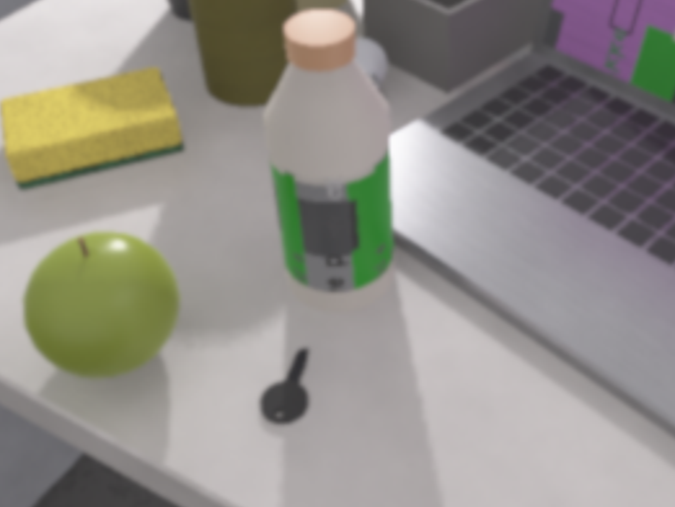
Which one's nearer, the bottle @ (332, 169) or the mug @ (241, 9)? Answer: The bottle.
For this image, determine the depth of the point at (601, 68). Answer: 56.2cm.
For the point at (464, 11) and the key @ (288, 394), how much farther from the camera is the first? Answer: 13.9cm.
Where along the depth axis is the point at (500, 203), counting from the camera? Answer: 48.7cm.
What's the camera depth reading for the point at (47, 166)? Answer: 53.4cm.
